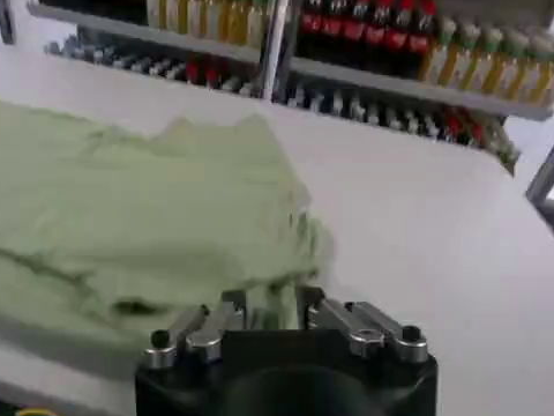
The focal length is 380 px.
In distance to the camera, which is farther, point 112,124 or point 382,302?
point 112,124

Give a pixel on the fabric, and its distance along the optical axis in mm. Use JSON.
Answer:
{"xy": [271, 299], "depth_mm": 298}

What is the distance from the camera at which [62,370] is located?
23.4cm

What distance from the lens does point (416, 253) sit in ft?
1.324

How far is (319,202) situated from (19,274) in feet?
1.002

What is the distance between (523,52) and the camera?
1236mm

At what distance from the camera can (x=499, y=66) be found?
1252mm

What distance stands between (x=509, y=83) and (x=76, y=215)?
138.4cm

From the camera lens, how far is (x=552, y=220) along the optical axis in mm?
2153

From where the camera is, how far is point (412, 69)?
4.339 ft

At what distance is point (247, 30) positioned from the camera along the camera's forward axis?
4.313ft

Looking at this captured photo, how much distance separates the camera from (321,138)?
0.618 m

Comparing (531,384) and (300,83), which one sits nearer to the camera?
(531,384)

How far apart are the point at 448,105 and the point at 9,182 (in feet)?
4.974

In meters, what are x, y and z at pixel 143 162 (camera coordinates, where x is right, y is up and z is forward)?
(-0.159, 0.054, 0.450)

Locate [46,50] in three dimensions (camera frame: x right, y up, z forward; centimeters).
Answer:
(-89.7, 61.2, 145.9)

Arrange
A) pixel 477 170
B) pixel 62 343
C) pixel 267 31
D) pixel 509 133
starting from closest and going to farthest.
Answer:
pixel 62 343 < pixel 477 170 < pixel 267 31 < pixel 509 133

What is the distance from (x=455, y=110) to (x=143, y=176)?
139.3cm
